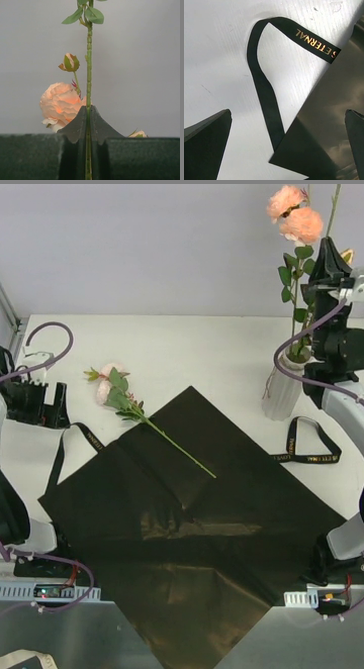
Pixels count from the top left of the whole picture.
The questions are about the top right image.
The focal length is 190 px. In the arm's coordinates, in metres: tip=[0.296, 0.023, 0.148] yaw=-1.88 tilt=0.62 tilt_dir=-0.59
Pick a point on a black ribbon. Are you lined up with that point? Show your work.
Black ribbon: at (262, 74)
Where the gripper would land if it went straight down: (269, 77)
Offset right in the image: about -0.011 m
Offset up in the image: about 0.005 m
Image right, in the arm's axes = (cos(yaw), sin(yaw)) = (cos(-1.88), sin(-1.88)) = (-0.304, -0.953)
Image up, in the arm's axes = (-sin(yaw), cos(yaw)) = (0.953, -0.304)
Move = offset right * image right + offset up * image up = -0.011 * (-0.304, -0.953) + 0.005 * (0.953, -0.304) = (0.008, 0.009) m
Target = tip + move = (0.296, 0.023) + (0.008, 0.009) = (0.304, 0.032) m
Distance to move = sqrt(0.008^2 + 0.009^2) = 0.012 m
Lined up (within 0.02 m)? 0.012 < 0.02, so yes
